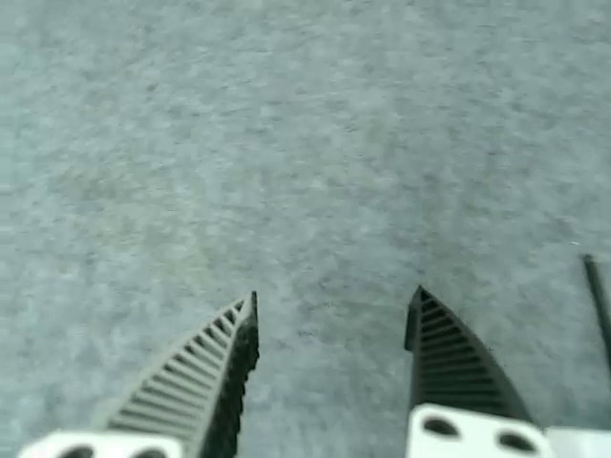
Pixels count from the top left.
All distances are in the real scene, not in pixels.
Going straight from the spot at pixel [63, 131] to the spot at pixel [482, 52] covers 23.9 centimeters.
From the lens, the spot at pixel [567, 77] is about 24.8 centimeters away.
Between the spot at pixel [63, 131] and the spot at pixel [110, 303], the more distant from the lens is the spot at pixel [63, 131].
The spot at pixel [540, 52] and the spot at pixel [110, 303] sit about 27.2 centimeters from each other.
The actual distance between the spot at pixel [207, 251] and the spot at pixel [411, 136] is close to 12.3 centimeters.
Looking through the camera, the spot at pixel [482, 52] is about 25.3 centimeters away.
